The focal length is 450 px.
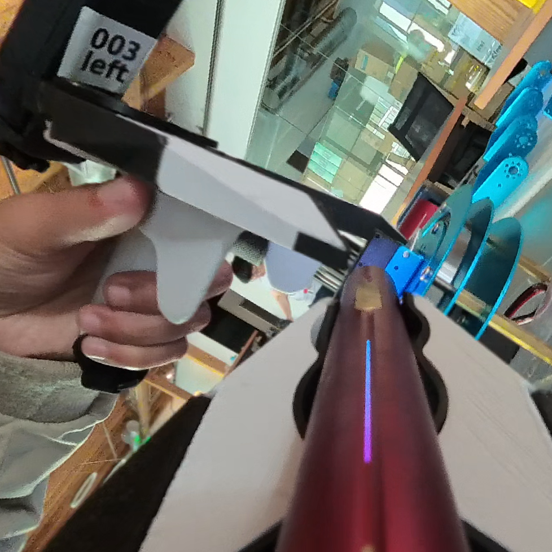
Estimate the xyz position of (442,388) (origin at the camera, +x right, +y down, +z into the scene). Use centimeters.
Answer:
(3.5, 2.3, 8.7)

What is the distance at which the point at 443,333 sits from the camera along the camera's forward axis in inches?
4.16

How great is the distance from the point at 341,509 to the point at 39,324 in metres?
0.225

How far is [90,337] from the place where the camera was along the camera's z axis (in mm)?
230

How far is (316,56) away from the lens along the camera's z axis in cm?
517.9

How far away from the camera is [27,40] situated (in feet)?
0.744

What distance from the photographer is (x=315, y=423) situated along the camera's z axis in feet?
0.236

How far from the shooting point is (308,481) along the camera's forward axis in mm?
59

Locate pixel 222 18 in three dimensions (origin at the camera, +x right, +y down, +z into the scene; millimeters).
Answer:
(-408, -2314, 4888)

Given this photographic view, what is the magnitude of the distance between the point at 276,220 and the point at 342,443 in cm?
8.6

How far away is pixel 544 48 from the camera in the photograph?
44.11 inches

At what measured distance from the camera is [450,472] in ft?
0.221

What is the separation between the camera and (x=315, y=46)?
16.892 feet

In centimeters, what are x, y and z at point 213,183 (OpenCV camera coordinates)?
(-1.6, -2.5, 14.8)
